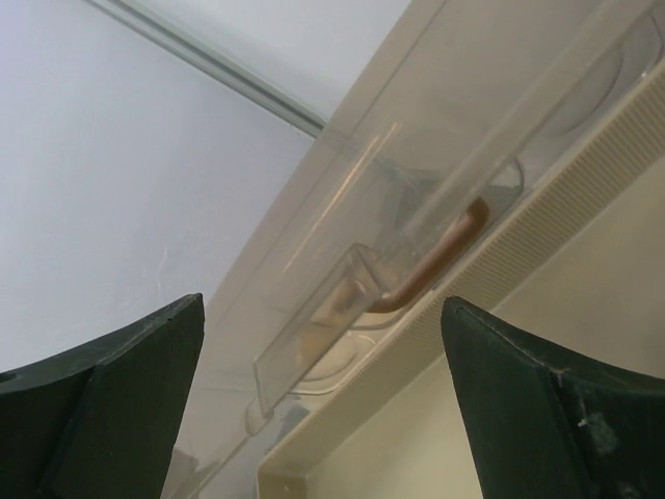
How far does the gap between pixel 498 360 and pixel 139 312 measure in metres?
0.651

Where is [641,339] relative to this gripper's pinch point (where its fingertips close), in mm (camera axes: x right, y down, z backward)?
(137, 19, -23)

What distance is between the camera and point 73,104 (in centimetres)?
55.4

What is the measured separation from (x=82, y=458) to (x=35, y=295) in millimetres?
630

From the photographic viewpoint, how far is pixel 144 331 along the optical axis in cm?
10.5

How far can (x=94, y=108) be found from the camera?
566 mm

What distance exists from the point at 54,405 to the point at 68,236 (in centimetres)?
61.4

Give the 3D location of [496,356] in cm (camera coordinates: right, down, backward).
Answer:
(4.2, 2.5, -10.1)

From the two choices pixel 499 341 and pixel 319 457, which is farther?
pixel 319 457

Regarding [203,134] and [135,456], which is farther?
[203,134]

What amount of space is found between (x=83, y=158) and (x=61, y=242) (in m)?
0.125

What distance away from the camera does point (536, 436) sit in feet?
0.269

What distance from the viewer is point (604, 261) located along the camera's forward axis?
0.644ft

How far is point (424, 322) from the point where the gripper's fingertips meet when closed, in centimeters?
11.4

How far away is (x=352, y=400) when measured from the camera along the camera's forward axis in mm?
274

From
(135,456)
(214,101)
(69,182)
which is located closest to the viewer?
(135,456)

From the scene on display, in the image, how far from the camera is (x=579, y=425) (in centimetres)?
6.8

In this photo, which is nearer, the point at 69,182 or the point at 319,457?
the point at 319,457

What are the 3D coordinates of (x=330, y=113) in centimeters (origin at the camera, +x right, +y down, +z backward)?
(0.6, -21.8, -63.3)

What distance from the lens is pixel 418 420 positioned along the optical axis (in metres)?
0.254

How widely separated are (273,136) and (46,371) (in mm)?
646

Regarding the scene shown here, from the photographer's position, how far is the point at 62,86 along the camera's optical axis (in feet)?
1.786

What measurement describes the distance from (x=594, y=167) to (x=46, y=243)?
0.651m

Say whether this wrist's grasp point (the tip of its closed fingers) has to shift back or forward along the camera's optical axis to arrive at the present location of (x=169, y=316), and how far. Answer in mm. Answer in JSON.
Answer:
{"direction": "back", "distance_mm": 31}

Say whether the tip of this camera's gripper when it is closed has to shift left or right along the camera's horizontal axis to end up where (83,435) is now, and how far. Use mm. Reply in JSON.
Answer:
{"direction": "left", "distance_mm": 44}

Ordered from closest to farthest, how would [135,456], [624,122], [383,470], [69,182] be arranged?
[135,456]
[624,122]
[383,470]
[69,182]

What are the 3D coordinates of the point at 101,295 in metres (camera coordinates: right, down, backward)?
(-0.345, 0.064, -0.621)
